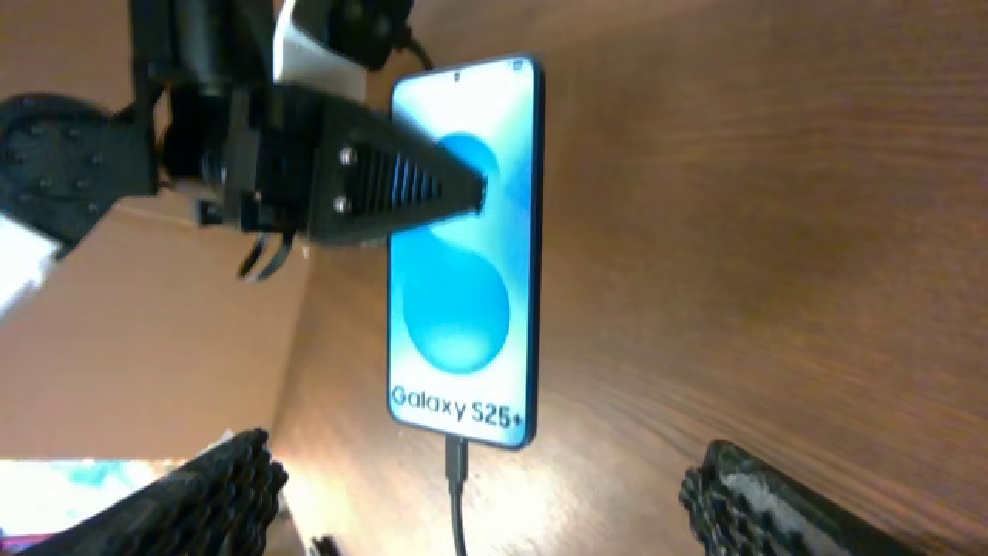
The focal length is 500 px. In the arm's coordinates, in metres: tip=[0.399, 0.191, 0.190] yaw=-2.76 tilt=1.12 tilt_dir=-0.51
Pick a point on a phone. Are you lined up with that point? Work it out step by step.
Phone: pixel (465, 261)
Where the gripper would land if it went straight down: (864, 458)
Error right in the picture ≈ -0.082 m
Error up in the picture ≈ 0.077 m
Picture right, in the arm's axes = (cos(yaw), sin(yaw)) = (cos(-2.76), sin(-2.76)) = (-0.928, -0.372)
Picture up, in the arm's axes = (-sin(yaw), cos(yaw)) = (0.372, -0.928)
Move = error right × picture right + error up × picture up = -0.082 × (-0.928, -0.372) + 0.077 × (0.372, -0.928) = (0.105, -0.041) m
Goal = tip + move = (0.399, 0.191) + (0.105, -0.041) = (0.504, 0.150) m
Length of the move = √(0.105² + (-0.041)²) = 0.113 m
Lined up (within 0.02 m)? 0.113 ≥ 0.02, so no
